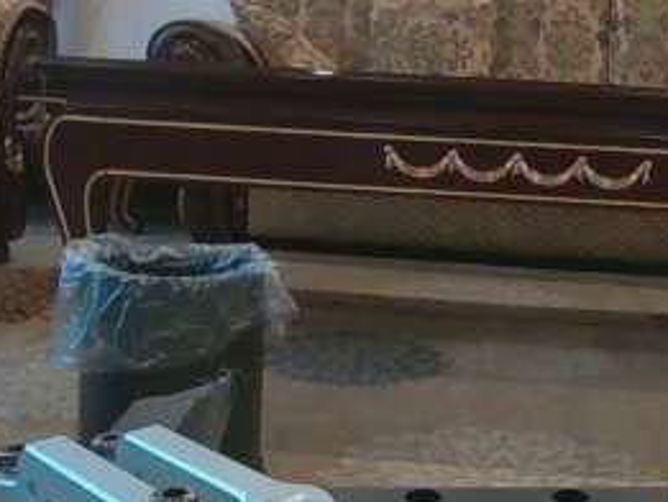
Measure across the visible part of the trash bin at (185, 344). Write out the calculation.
Real size ≈ 24.0 cm
Endpoints: (54, 323), (261, 357)
Size in pixels = √((261 − 54)² + (357 − 323)²) = 210 px
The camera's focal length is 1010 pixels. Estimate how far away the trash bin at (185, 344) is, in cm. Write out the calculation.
Distance = focal length × real size / size in pixels = 1010 × 24.0 / 210 = 115.4 cm
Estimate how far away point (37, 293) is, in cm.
221.5
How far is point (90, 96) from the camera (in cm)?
177.5
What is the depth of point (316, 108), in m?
1.743
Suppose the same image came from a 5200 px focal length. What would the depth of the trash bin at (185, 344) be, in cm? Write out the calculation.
Distance = focal length × real size / size in pixels = 5200 × 24.0 / 210 = 594.3 cm
